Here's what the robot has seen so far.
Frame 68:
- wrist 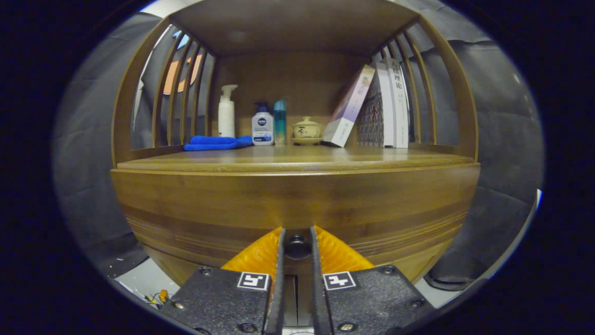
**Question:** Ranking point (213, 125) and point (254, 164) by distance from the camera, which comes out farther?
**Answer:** point (213, 125)

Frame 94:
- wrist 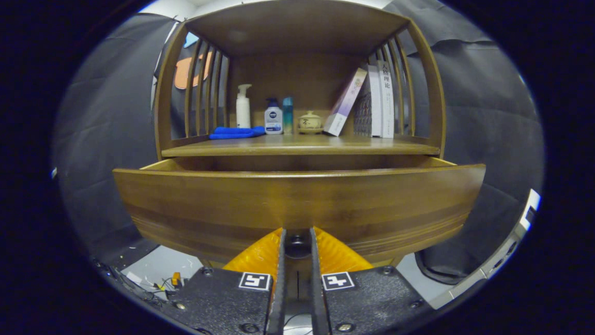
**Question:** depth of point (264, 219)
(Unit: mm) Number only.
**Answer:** 144

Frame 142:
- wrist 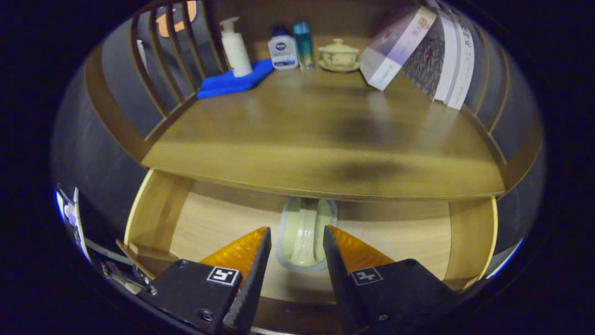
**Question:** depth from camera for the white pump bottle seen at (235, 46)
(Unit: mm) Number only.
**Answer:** 231

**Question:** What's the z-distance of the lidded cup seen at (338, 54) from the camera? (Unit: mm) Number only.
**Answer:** 230

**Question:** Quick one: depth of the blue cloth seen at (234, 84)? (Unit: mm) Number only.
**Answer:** 259

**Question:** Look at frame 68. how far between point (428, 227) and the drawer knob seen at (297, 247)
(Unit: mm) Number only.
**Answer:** 169

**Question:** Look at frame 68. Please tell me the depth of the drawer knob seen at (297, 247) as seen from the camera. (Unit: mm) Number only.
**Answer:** 124

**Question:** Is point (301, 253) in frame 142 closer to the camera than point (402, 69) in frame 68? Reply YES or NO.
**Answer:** YES.

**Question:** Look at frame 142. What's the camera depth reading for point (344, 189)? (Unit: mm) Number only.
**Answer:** 119

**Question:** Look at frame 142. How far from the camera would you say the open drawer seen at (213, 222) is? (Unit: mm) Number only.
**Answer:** 232

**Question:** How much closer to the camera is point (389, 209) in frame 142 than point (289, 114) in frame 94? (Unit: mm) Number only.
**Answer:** 313

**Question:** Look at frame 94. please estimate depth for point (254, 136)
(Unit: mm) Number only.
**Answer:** 447

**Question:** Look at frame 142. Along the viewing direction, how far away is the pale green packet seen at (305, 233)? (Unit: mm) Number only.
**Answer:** 193

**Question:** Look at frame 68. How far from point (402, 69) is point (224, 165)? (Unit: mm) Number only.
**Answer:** 444

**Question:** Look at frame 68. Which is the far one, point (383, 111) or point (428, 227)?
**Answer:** point (383, 111)

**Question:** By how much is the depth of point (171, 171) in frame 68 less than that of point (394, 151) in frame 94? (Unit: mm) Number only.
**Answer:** 90

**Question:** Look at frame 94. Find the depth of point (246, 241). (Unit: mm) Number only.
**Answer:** 151

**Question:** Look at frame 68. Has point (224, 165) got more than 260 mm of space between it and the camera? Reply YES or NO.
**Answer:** NO.

